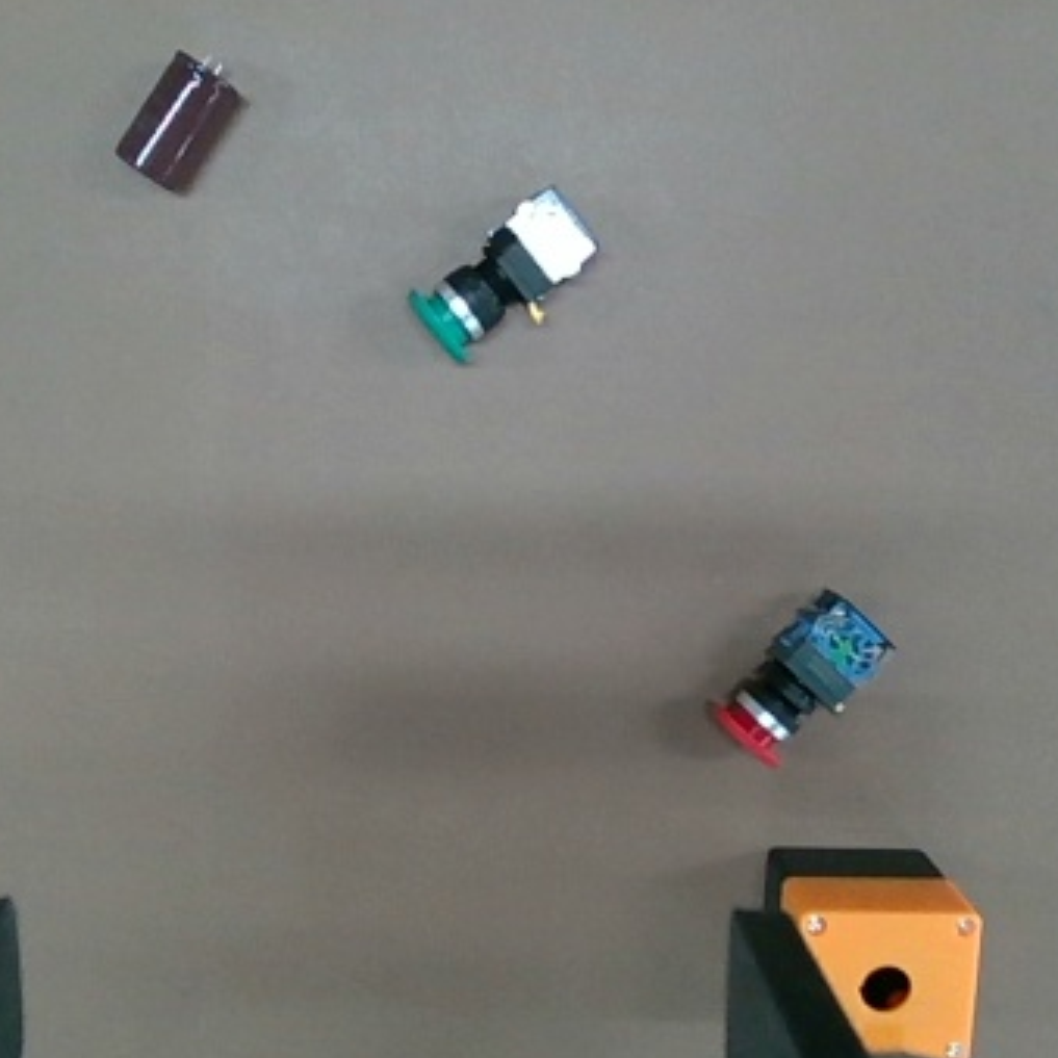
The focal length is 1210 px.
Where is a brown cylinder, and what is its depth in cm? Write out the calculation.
Pixel: (166, 145)
Opposite edges: (148, 173), (216, 66)
Size in pixels = sqrt((216 - 148)**2 + (173 - 66)**2) = 127 px
True size ~ 5.3 cm
Distance = focal length * true size / size in pixels = 1210 * 5.3 / 127 = 50.5 cm
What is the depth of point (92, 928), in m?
0.582
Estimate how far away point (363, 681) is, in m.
0.561
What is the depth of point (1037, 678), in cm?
55.6
